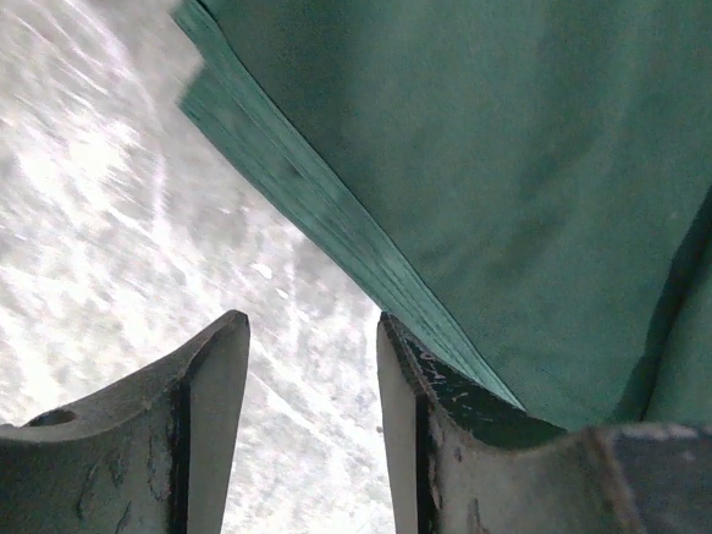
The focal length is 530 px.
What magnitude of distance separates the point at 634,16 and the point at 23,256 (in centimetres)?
20.0

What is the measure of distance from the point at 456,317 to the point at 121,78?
0.129m

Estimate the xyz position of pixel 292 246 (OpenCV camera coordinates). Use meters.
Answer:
(-0.021, -0.007, 0.172)

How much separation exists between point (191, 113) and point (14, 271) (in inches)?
3.45

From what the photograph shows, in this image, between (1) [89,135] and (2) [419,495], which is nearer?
(2) [419,495]

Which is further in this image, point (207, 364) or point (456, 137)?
point (456, 137)

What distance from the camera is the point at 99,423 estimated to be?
0.234 ft

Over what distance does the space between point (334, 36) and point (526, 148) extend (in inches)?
2.54

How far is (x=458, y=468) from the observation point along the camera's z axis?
0.201ft

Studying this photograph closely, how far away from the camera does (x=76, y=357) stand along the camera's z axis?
0.192 meters

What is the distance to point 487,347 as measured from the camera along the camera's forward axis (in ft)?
0.614

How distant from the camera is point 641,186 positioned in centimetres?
16.0

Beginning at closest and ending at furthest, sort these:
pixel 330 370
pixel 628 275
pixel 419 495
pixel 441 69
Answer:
pixel 419 495 → pixel 441 69 → pixel 628 275 → pixel 330 370

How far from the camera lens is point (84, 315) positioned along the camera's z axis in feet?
0.603

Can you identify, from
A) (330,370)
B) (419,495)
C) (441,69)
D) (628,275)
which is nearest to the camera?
(419,495)

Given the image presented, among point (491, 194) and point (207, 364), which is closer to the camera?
point (207, 364)

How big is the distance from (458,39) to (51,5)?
11.3cm

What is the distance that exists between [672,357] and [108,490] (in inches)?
7.24

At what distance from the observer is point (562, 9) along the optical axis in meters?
0.141

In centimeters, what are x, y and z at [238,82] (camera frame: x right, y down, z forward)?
(-3.4, -5.3, 14.9)

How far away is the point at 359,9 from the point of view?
140mm

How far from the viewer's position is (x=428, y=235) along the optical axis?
6.66 inches

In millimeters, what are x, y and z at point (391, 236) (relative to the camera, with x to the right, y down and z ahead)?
(11, -10, 170)
